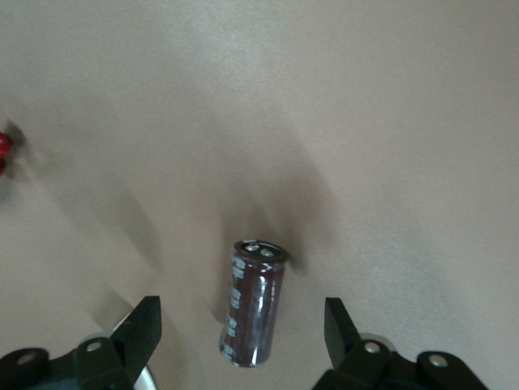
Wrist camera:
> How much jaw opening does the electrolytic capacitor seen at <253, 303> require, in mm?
26 mm
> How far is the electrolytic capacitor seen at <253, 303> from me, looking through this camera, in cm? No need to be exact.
16 cm
